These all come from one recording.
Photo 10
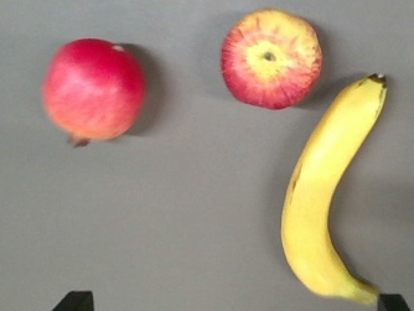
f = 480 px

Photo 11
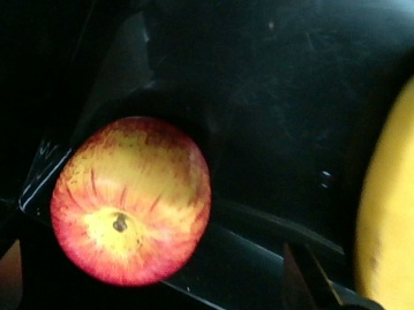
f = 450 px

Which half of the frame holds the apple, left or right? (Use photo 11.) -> Left
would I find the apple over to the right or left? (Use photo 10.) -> Right
